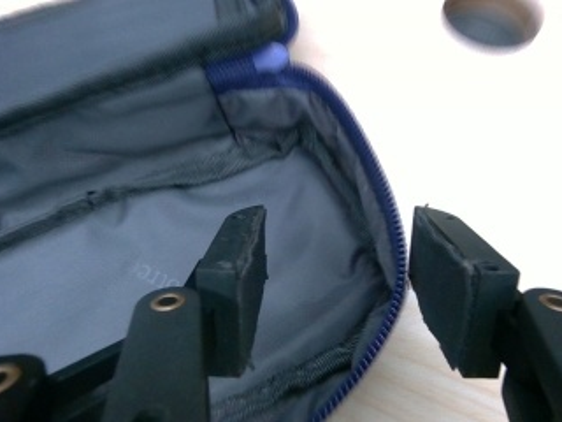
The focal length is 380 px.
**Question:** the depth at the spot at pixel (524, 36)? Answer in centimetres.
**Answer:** 19.9 centimetres.

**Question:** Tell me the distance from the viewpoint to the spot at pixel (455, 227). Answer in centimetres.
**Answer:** 8.6 centimetres.

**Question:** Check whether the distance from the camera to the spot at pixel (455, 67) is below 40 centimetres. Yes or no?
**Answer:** Yes.

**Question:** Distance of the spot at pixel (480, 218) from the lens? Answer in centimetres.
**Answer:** 15.9 centimetres.

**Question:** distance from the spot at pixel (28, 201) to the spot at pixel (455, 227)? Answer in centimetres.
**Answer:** 19.9 centimetres.

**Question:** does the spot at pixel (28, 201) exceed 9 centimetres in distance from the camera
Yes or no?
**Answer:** Yes.

